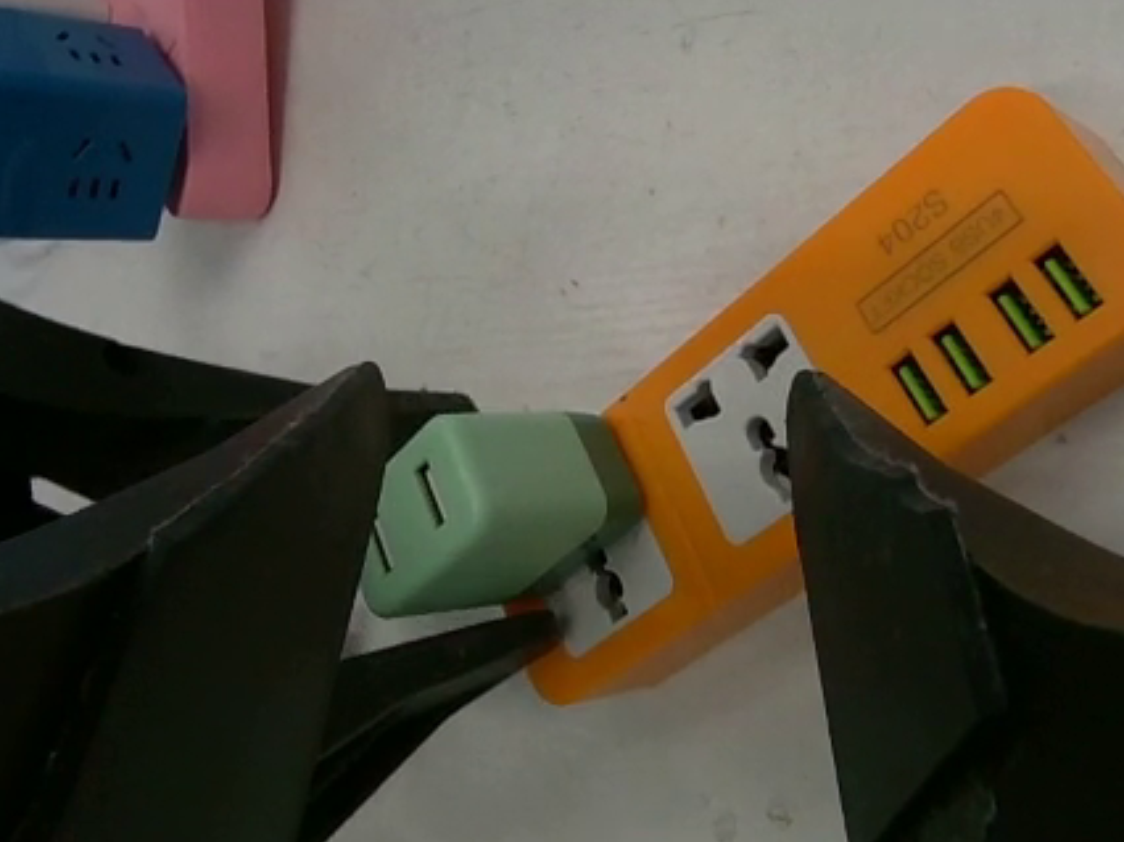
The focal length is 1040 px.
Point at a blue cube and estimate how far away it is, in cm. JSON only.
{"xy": [62, 117], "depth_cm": 32.1}
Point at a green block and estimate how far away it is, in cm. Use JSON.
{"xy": [497, 505], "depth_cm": 18.4}
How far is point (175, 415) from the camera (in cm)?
19.6
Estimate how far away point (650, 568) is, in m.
0.211
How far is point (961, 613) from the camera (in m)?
0.073
